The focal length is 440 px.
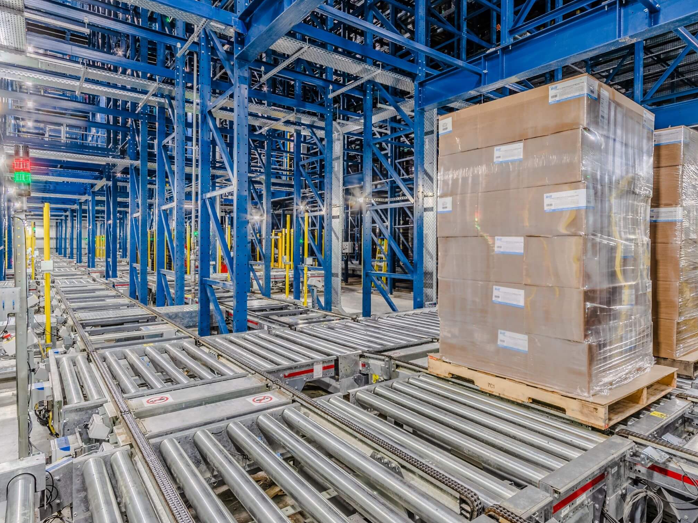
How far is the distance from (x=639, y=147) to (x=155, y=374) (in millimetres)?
3953

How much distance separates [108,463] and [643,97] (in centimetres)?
1089

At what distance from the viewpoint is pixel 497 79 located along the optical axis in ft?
17.0

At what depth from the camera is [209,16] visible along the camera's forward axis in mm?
4591

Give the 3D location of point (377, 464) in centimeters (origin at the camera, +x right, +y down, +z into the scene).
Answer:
(14, 96, 210)

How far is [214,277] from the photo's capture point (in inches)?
432

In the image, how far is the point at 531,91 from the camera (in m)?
2.58

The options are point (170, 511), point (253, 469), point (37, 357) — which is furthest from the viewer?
point (37, 357)

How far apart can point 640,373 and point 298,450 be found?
2312mm

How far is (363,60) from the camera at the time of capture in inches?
245

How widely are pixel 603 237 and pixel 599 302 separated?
38 centimetres

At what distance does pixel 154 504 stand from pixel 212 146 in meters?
14.4

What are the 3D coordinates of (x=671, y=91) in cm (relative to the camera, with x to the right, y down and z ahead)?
(918, -484, 1148)

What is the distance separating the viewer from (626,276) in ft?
8.79

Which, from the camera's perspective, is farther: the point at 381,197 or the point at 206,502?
the point at 381,197

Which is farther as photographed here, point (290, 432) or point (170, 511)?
point (290, 432)

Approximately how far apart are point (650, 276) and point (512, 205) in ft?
4.51

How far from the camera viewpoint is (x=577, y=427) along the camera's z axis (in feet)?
8.05

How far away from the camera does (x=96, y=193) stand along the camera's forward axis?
67.5ft

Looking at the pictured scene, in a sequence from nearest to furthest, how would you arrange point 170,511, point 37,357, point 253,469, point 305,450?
point 170,511, point 305,450, point 253,469, point 37,357

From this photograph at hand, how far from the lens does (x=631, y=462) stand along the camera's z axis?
2179mm

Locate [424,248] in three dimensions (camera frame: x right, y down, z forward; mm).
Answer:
(1243, -217, 6933)

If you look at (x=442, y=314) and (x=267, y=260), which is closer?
(x=442, y=314)
